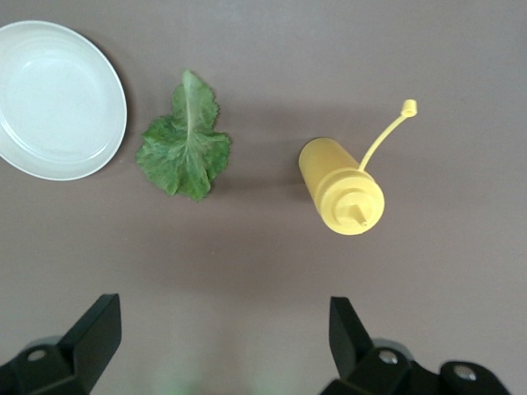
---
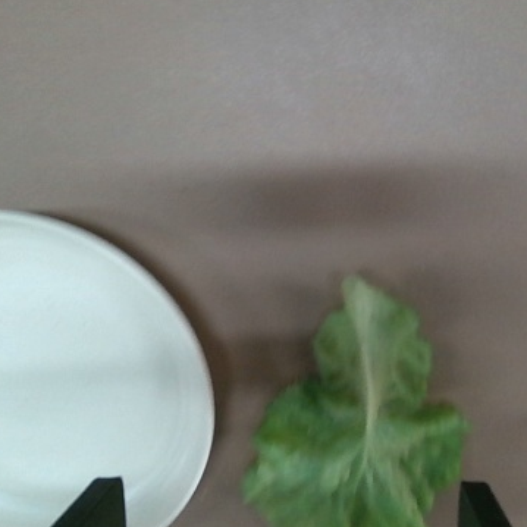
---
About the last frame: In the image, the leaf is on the right.
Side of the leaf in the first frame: left.
